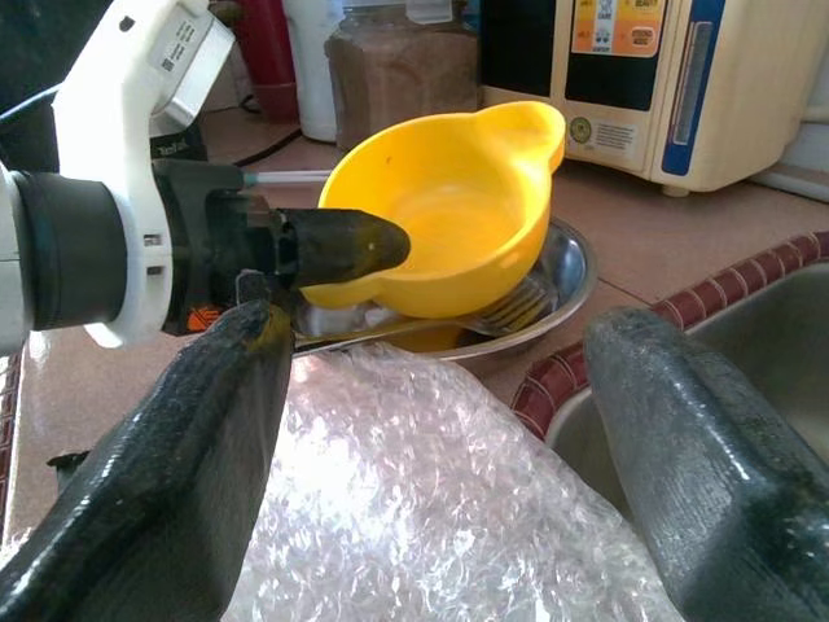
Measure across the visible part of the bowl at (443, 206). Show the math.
Physical size ≈ 10.6 cm
Edge pixels: (322, 193), (550, 218)
Size in the image = √((550 − 322)² + (218 − 193)²) = 229 px
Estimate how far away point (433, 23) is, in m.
0.404
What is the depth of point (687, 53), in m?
0.307
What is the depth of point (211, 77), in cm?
18.0
